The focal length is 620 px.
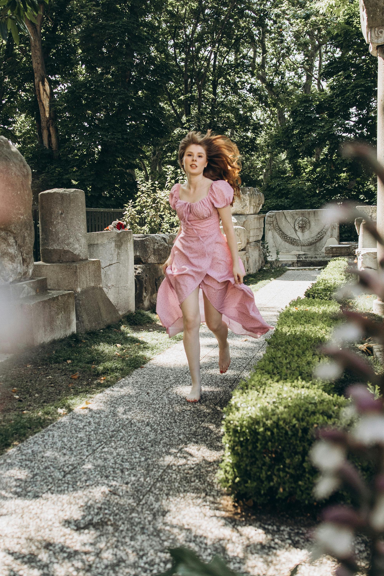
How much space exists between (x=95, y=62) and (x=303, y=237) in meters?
8.64

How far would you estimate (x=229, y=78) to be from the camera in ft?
86.7

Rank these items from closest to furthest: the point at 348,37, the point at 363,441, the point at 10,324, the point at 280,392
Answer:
1. the point at 363,441
2. the point at 280,392
3. the point at 10,324
4. the point at 348,37

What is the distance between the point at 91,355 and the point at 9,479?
327 centimetres

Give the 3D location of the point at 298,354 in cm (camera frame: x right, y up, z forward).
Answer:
(78, -48, 452)

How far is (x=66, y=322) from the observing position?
7.56 meters

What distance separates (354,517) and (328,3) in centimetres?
1545

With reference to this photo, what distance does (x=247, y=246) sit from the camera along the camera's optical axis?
14978 millimetres

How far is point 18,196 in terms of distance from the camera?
677 centimetres

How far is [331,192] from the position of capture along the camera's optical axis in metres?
22.9

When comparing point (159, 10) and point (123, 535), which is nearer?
point (123, 535)

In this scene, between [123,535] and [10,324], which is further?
[10,324]

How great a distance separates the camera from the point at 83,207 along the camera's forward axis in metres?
8.17

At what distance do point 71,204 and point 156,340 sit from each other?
6.77 feet

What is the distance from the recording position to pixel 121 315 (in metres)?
9.13

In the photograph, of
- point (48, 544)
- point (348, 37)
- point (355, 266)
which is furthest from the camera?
point (348, 37)

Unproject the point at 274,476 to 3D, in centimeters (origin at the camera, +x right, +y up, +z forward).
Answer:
(41, -95, 312)

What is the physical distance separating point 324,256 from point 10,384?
561 inches

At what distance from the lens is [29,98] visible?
21.0 meters

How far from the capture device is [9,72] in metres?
20.2

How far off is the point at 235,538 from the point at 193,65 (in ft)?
82.5

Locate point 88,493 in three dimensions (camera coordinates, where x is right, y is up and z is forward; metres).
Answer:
(-0.57, -1.13, 3.37)

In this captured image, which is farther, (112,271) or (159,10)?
(159,10)
